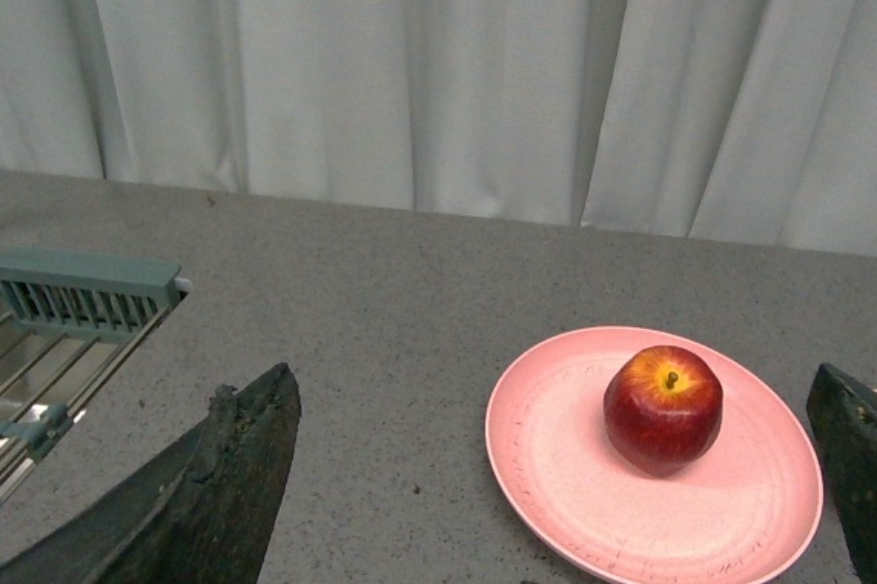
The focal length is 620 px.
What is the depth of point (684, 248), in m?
0.702
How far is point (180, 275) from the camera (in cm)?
61.2
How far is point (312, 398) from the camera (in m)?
0.478
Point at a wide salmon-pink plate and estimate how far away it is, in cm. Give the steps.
Position in the image: (711, 530)
Edge pixels: (497, 384), (809, 540)
Size in pixels = √((809 − 497)² + (540 − 384)²) = 349 px
Physical size ≈ 22.2 cm
Distance = focal length × physical size / size in pixels = 620 × 22.2 / 349 = 39.4 cm
